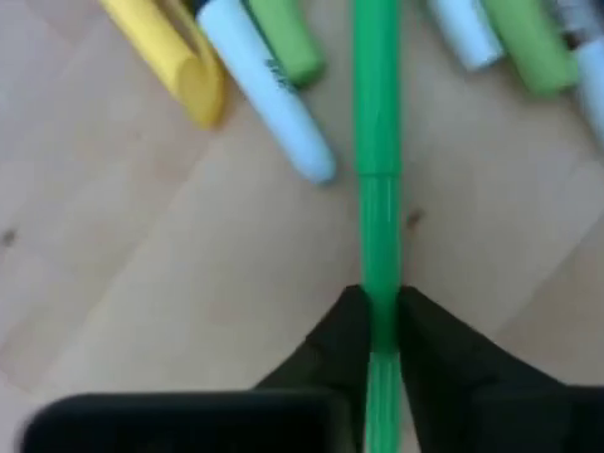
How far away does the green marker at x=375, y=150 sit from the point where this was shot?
It's roughly 9.6 cm from the lens.

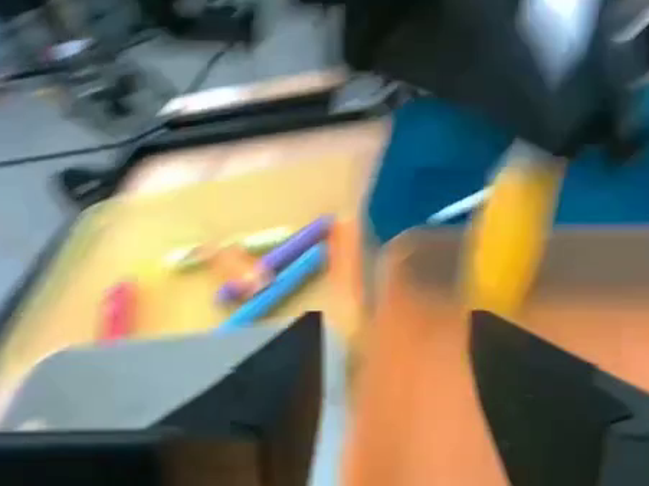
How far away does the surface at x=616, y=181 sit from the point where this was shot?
It's roughly 38.7 cm from the lens.

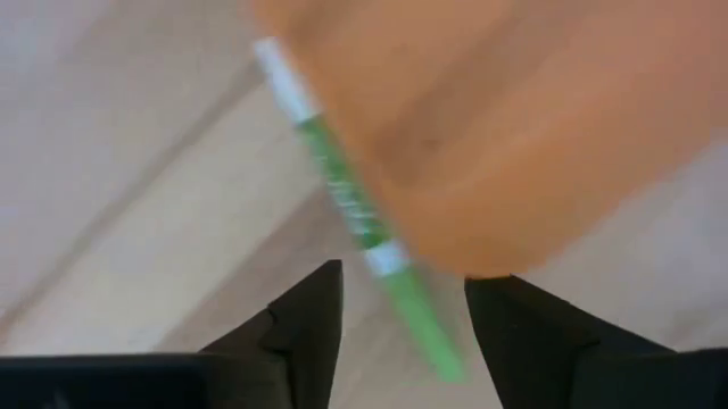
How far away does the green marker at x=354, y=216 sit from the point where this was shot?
It's roughly 13.4 cm from the lens.

